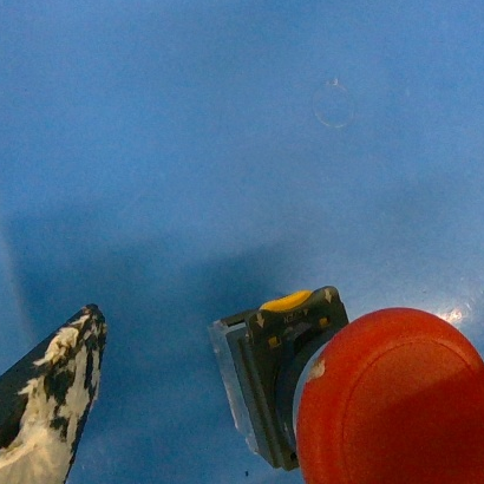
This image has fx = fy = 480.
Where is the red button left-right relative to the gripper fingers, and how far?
It comes to 0.012 meters right.

